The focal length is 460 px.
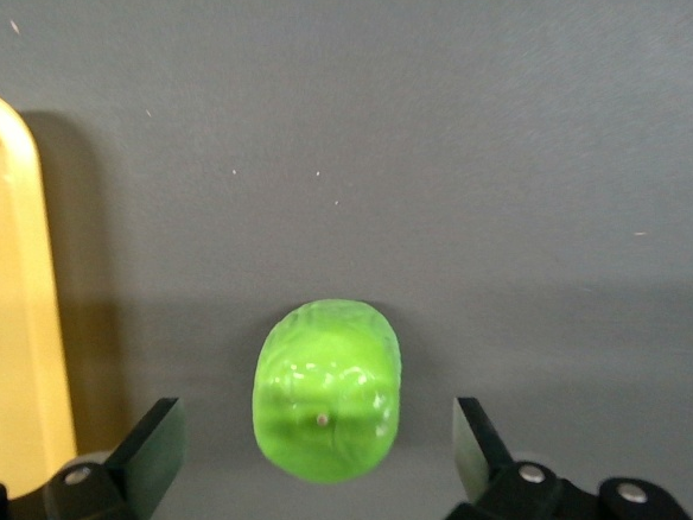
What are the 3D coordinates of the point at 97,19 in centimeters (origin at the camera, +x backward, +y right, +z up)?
(-22.8, -12.7, 12.3)

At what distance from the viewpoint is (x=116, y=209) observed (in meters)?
0.240

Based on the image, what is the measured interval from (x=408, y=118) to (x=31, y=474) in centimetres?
28.6

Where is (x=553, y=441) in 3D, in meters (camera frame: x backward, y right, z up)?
(-0.249, 0.111, -0.097)

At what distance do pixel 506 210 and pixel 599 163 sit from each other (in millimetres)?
52

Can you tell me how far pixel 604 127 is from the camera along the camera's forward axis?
228 millimetres

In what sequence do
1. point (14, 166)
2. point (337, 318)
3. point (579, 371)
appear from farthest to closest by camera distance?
point (579, 371) → point (14, 166) → point (337, 318)

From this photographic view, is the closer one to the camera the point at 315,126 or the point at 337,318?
the point at 337,318

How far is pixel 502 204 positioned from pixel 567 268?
1.88 inches

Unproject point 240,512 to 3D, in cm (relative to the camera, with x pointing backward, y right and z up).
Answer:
(-25.9, -6.0, -14.2)

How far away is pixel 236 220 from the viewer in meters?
0.239

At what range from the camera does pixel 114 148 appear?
236 millimetres

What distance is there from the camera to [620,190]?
232mm

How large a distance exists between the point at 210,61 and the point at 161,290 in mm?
122

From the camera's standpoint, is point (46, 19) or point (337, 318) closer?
point (337, 318)

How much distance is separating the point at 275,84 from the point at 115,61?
0.084 meters

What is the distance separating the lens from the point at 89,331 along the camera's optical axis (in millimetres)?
248

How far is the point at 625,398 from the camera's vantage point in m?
0.245

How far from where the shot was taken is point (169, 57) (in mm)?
230

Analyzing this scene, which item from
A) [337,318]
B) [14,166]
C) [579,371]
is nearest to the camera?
[337,318]

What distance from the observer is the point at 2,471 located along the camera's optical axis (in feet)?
0.845

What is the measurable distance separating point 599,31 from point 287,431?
0.234 m
